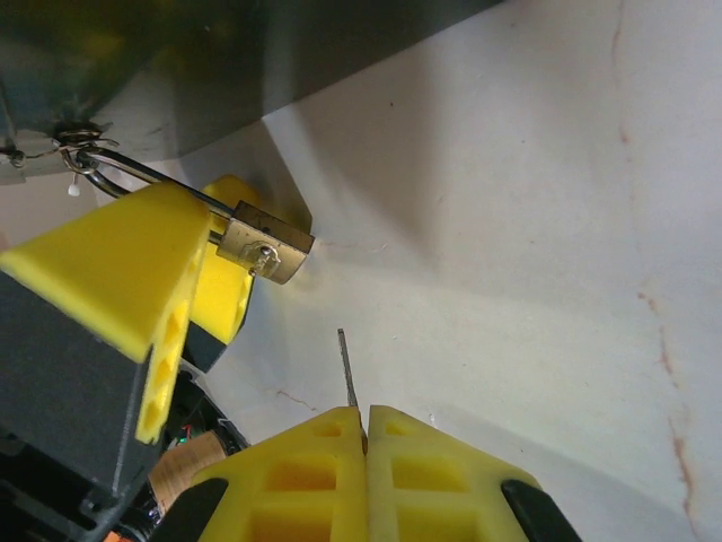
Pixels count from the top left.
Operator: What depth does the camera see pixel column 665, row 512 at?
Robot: 7.3 cm.
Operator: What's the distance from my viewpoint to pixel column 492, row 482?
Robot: 6.3 cm.
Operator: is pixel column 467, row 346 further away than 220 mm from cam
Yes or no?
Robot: No.
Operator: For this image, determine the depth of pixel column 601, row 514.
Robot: 8.3 cm.
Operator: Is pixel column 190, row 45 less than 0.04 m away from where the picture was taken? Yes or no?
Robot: No.
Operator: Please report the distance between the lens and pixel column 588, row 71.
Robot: 6.5 cm.
